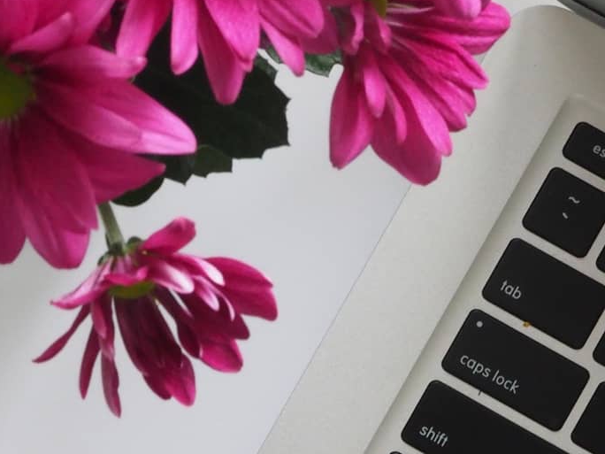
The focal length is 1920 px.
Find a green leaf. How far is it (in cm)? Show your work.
Pixel: (220, 119)
Opposite edges: (140, 75), (287, 137)
Size in the image = sqrt((287 - 140)^2 + (137 - 75)^2) = 160 px
Physical size ≈ 2.7 cm
Distance from the camera = focal length * physical size / size in the image = 1920 * 2.7 / 160 = 32.4 cm
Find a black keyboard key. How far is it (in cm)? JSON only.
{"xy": [493, 451], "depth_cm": 43.0}
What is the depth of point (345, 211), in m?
0.464
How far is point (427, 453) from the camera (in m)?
0.430
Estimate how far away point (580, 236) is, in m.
0.437
